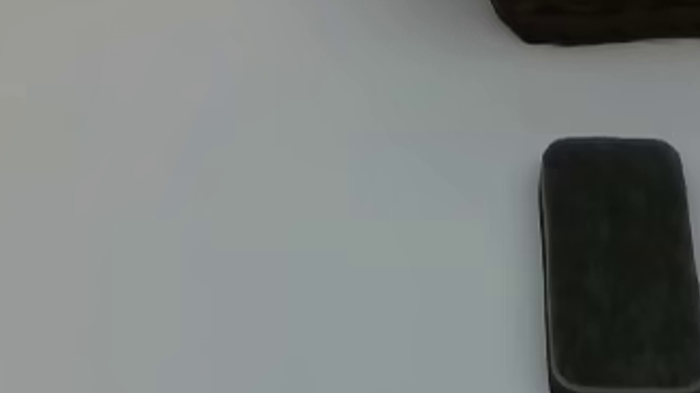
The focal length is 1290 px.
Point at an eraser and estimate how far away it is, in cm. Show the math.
Position in the image: (624, 272)
Edge pixels: (544, 280), (696, 272)
Span in the image = √((696 − 544)² + (280 − 272)²) = 152 px
Actual span ≈ 5.1 cm
Distance from the camera = focal length × actual span ÷ span in the image = 1290 × 5.1 ÷ 152 = 43.3 cm
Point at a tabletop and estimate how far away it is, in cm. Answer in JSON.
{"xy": [201, 238], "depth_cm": 47.2}
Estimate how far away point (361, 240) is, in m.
0.47
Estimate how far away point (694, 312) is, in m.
0.43
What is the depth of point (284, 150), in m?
0.49
